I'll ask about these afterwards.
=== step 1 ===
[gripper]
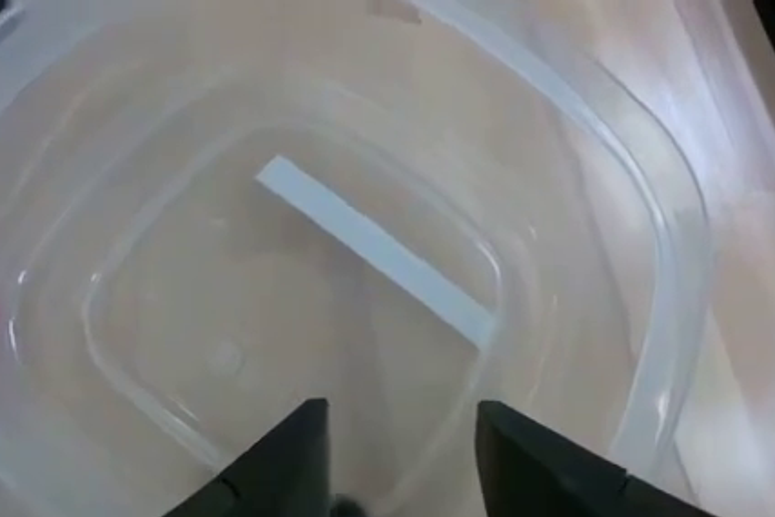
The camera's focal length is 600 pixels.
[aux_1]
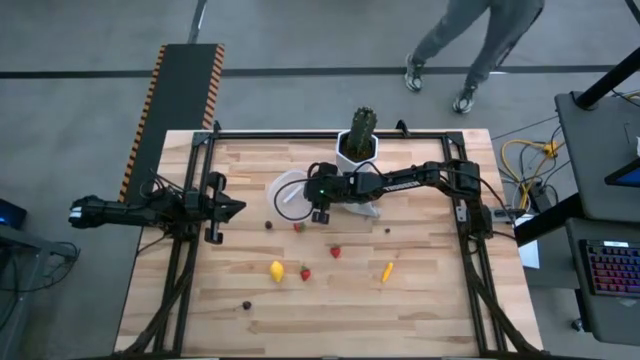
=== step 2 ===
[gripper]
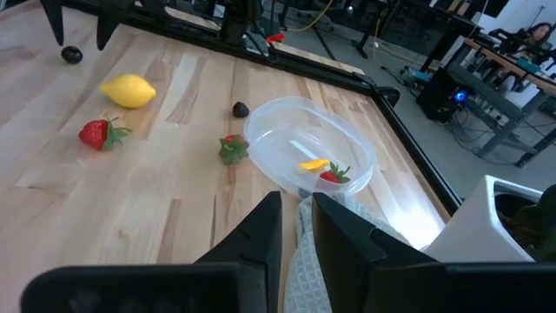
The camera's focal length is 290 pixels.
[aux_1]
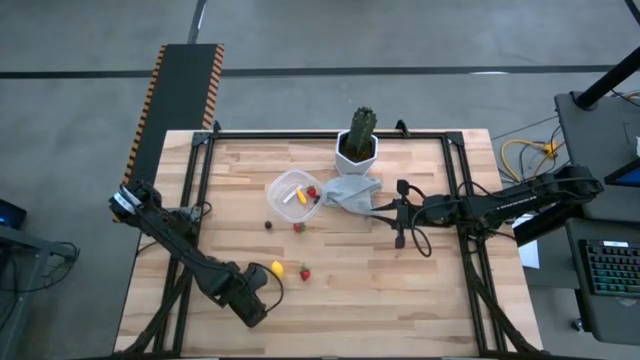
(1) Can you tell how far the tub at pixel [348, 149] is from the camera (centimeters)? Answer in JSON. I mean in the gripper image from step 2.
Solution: {"result_cm": 44.4}
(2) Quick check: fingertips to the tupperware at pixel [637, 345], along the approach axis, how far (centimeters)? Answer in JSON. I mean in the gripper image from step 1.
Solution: {"result_cm": 8.9}
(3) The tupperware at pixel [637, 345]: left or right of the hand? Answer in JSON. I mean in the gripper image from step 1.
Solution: {"result": "right"}
